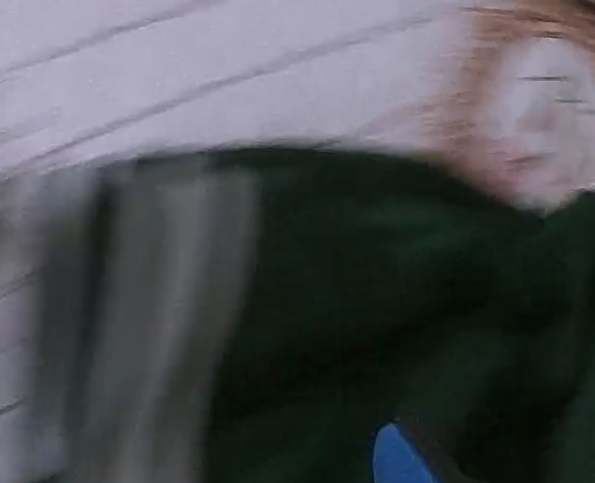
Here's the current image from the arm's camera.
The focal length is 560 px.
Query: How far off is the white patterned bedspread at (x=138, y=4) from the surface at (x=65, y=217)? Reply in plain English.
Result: From the surface at (x=65, y=217) to the white patterned bedspread at (x=138, y=4) it is 0.136 m.
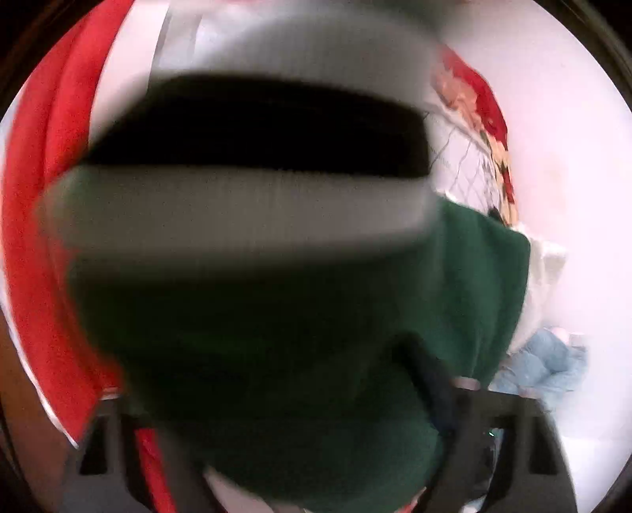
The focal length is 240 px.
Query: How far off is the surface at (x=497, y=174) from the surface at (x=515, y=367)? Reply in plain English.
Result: From the surface at (x=515, y=367) to the surface at (x=497, y=174) it is 0.712 m.
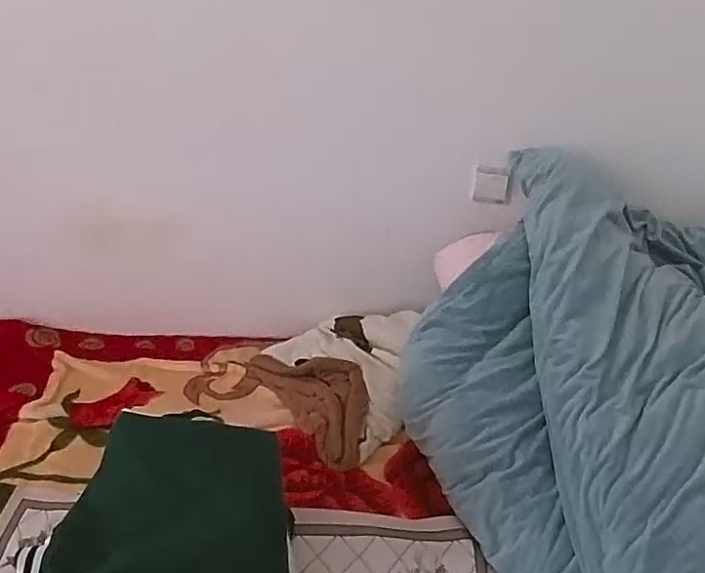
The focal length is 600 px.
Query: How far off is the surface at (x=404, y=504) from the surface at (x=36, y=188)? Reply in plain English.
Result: From the surface at (x=36, y=188) to the surface at (x=404, y=504) it is 1.103 m.
